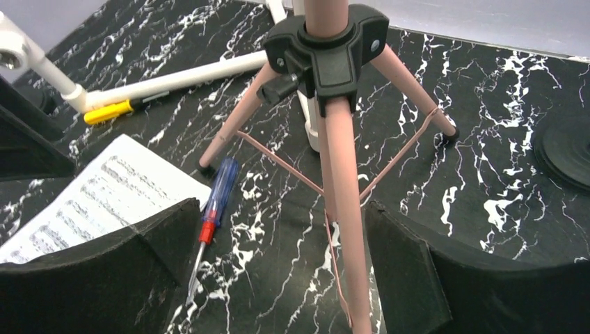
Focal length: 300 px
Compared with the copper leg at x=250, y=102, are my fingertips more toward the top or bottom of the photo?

Bottom

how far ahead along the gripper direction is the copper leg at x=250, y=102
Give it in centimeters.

About 9.9 centimetres

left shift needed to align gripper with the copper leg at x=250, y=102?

Yes

